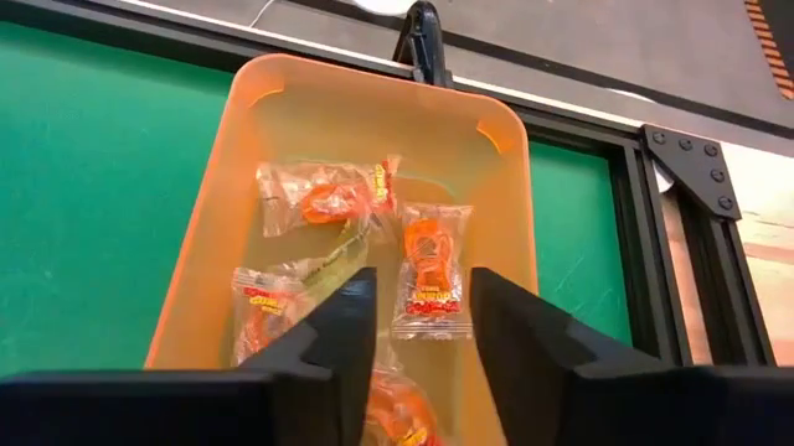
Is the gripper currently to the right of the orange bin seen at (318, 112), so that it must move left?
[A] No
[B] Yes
[B]
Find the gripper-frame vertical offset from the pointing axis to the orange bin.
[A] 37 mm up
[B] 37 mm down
[A]
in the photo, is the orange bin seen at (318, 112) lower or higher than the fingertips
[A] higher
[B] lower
[A]
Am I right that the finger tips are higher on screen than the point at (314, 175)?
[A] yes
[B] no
[B]
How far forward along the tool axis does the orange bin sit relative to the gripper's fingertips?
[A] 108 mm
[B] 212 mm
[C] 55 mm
[A]
